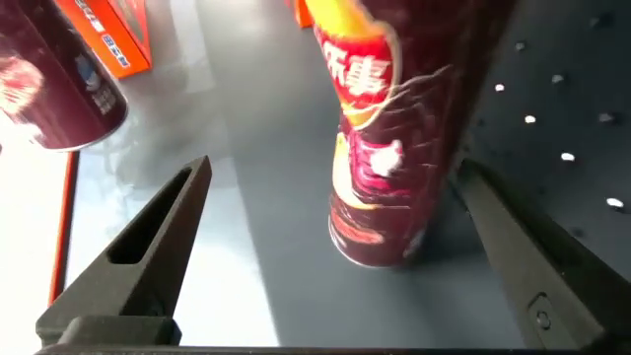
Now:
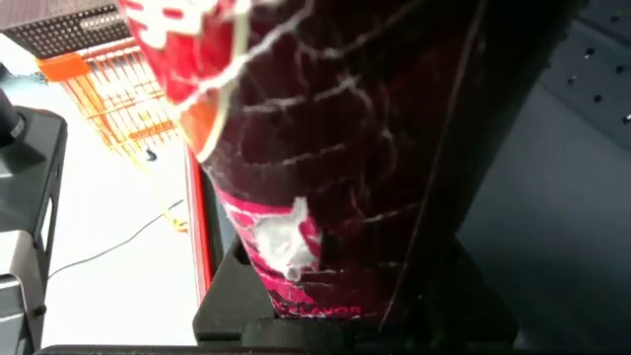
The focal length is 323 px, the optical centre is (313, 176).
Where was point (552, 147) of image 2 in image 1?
hidden
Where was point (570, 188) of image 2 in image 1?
hidden
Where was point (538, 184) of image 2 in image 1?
hidden
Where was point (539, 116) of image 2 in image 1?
hidden
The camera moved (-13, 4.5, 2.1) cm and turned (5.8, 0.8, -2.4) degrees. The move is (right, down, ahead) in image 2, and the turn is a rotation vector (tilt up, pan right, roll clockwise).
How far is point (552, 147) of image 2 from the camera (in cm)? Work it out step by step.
Match in image 1: hidden, so can't triangulate
Depth: about 26.6 cm
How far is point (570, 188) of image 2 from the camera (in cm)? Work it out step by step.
Match in image 1: hidden, so can't triangulate
Depth: about 23.9 cm
